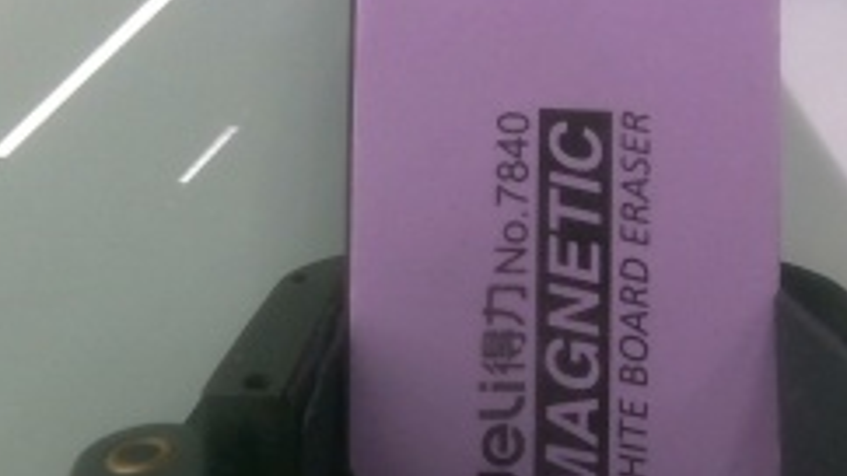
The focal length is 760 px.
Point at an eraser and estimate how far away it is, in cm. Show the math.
Pixel: (565, 267)
Edge pixels: (351, 265), (778, 265)
Size in the image = 778 - 351 = 427 px
Actual size ≈ 4.6 cm
Distance = focal length * actual size / size in the image = 760 * 4.6 / 427 = 8.2 cm
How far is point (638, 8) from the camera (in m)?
0.08
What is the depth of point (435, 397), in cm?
7.9
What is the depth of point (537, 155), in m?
0.08
